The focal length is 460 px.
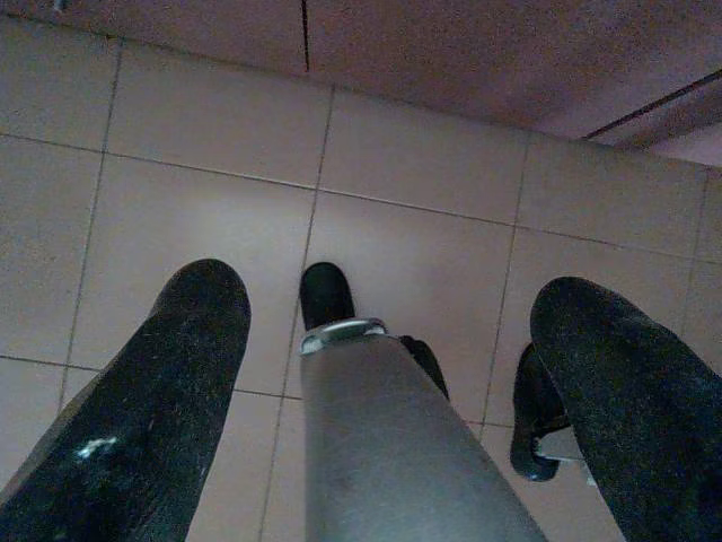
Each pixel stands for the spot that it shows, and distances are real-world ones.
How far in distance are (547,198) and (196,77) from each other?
1.698ft

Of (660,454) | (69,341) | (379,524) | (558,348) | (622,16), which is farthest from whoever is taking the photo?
(69,341)

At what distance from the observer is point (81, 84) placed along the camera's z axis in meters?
0.59

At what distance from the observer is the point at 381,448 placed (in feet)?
0.52

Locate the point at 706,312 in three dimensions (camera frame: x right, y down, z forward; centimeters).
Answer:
(52.2, 6.5, 69.3)

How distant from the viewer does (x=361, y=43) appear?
479mm

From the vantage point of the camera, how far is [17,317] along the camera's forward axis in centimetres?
59.7

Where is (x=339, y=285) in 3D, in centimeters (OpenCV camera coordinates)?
(-3.6, 2.0, 61.9)

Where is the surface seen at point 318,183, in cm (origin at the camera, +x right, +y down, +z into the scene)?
(-6.5, -12.0, 63.2)

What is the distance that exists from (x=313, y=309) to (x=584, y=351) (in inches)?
21.08

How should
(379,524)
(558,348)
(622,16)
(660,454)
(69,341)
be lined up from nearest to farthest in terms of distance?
(660,454) → (558,348) → (379,524) → (622,16) → (69,341)

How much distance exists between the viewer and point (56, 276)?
0.60 metres

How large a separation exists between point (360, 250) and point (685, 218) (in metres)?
0.50

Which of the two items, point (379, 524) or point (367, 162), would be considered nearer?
point (379, 524)

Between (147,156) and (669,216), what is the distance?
2.491 feet

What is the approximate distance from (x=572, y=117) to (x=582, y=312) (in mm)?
584

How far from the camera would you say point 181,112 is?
0.60 m

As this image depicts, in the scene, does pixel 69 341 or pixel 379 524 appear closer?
pixel 379 524

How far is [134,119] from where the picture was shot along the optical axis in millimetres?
602

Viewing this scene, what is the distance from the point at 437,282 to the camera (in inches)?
25.86

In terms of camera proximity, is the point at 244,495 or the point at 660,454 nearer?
the point at 660,454

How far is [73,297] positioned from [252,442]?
12.23 inches

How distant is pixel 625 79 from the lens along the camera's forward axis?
46.4 centimetres
